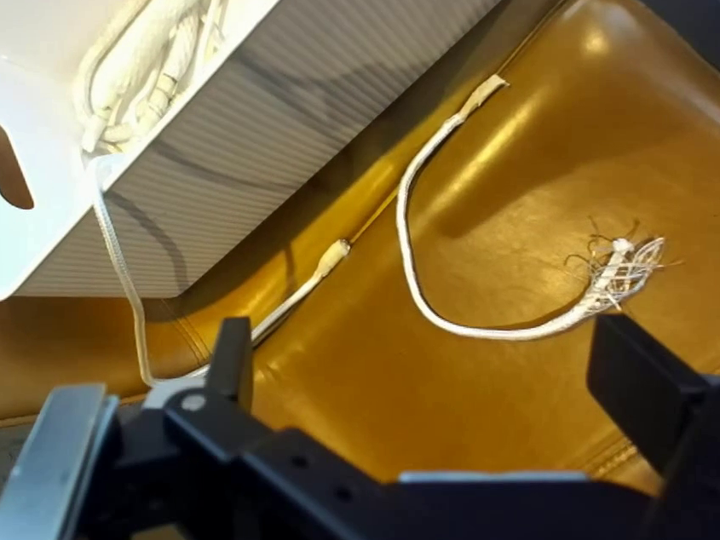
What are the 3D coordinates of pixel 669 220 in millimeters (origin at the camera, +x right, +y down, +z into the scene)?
(185, -30, 393)

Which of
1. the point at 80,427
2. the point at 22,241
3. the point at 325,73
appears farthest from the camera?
the point at 22,241

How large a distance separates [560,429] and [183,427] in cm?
35.9

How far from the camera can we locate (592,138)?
0.40 m

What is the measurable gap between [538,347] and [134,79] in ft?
1.33

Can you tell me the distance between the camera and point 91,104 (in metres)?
0.57

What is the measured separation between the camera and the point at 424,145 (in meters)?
0.44

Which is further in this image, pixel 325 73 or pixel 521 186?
pixel 521 186

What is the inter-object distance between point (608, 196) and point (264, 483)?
366mm

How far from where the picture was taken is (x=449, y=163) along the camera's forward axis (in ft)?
1.43

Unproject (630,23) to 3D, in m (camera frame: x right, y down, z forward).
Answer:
(0.161, -0.148, 0.390)

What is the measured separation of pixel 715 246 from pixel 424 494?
36.0 centimetres

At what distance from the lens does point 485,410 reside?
0.43 metres

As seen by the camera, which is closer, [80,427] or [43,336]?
[80,427]

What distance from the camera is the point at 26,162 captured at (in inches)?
18.58

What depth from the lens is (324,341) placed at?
482 millimetres

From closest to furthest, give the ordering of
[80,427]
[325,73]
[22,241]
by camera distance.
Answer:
1. [80,427]
2. [325,73]
3. [22,241]

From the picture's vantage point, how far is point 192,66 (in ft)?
1.69

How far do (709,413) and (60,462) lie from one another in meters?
0.11

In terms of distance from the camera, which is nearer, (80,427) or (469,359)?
(80,427)

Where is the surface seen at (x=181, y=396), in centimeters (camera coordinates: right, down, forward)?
(-3.3, 2.3, 11.3)

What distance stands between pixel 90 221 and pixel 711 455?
1.093 feet

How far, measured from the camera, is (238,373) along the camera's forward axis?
4.96 inches
